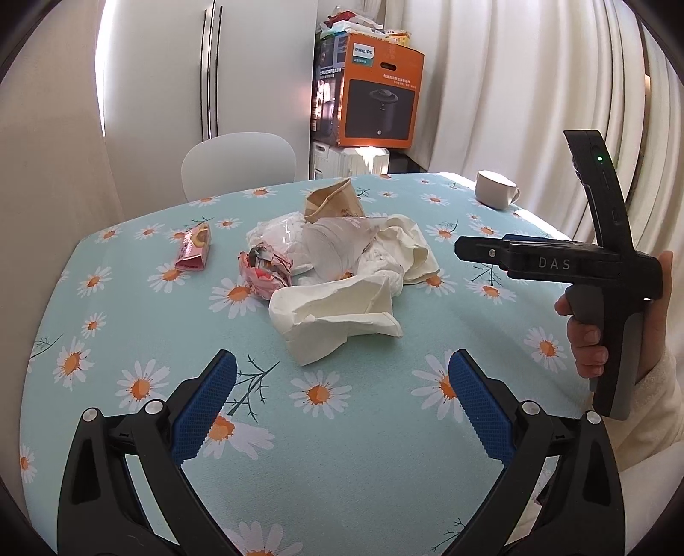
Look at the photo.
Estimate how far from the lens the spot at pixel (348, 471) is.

13.0 cm

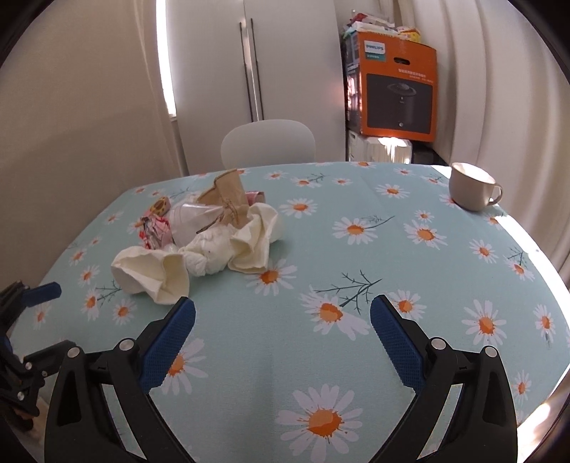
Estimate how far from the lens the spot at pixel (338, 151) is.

122.6 cm

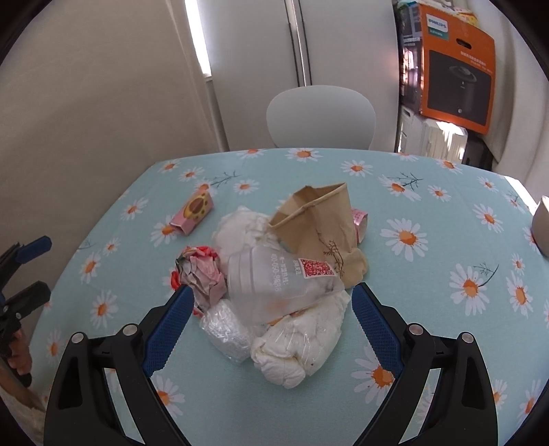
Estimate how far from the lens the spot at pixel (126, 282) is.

21.9 cm

